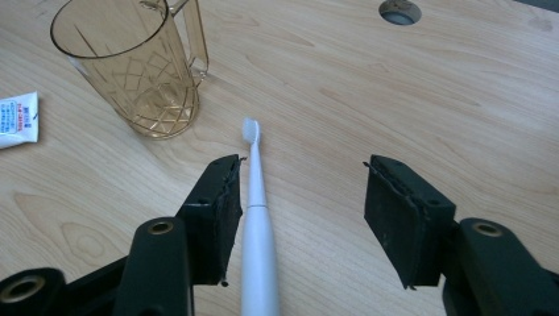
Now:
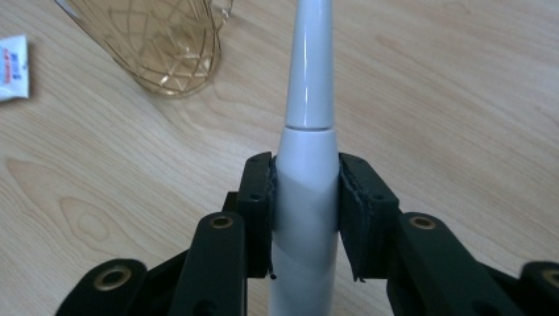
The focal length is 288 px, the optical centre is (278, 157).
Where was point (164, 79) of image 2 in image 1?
[154, 124]
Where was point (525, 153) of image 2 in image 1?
[431, 171]
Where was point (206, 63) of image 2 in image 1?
[187, 112]
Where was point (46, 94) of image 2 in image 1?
[52, 139]
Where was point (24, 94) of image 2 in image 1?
[33, 139]
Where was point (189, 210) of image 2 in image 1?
hidden
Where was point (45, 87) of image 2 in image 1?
[51, 133]
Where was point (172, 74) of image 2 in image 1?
[160, 120]
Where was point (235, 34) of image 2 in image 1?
[210, 89]
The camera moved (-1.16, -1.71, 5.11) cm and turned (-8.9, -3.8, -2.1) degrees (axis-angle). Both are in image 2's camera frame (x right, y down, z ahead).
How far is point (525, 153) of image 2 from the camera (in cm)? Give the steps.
In image 1: (431, 171)
Lens distortion: small
With the camera's turn undone = (431, 171) rotated by (8.9, 3.8, 2.1) degrees = (457, 132)
Disparity in x = 457 − 525 = -68 px
Pixels from centre = 457 − 278 = 179 px
Depth = (focal length × move right − pixels from centre × move ahead) / disparity = (288 × (-1.16) − 179 × 5.11) / (-68) = (-334.08 − 914.69) / (-68) = -1248.77 / (-68) = 18.4 cm
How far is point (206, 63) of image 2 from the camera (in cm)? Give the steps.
In image 1: (187, 112)
Lens distortion: small
With the camera's turn undone = (187, 112) rotated by (8.9, 3.8, 2.1) degrees = (207, 63)
Disparity in x = 207 − 206 = 1 px, too small to triangulate
Depth ≈ 19.9 cm
